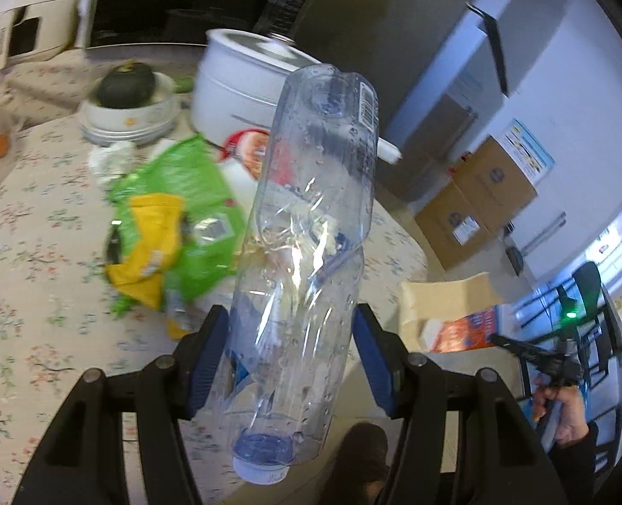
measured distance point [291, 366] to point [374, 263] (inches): 12.1
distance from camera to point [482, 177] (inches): 38.0
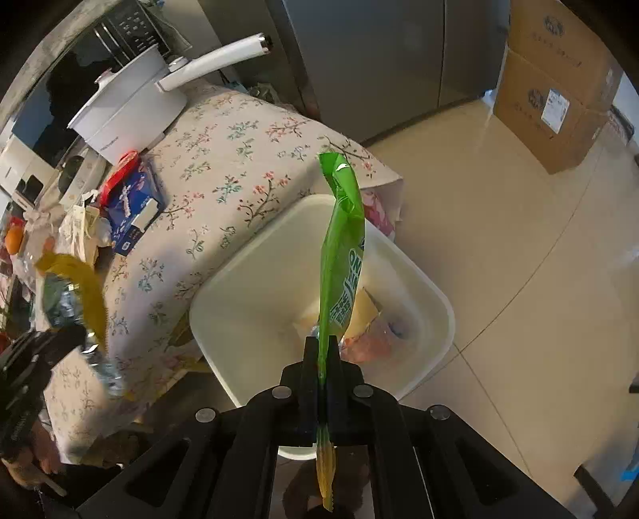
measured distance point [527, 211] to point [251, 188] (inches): 26.3
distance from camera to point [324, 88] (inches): 14.6
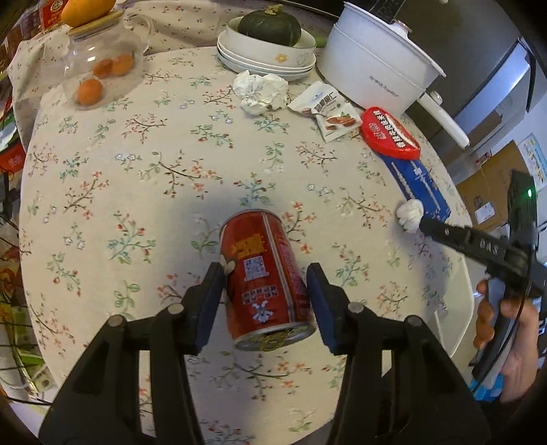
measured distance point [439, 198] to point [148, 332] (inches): 15.7
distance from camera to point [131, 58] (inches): 8.4
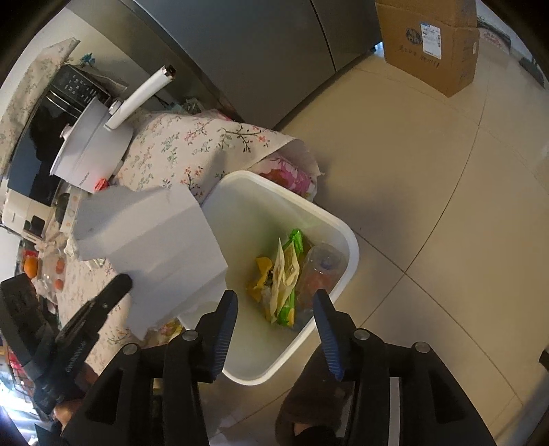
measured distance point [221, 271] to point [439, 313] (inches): 17.8
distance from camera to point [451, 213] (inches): 14.8
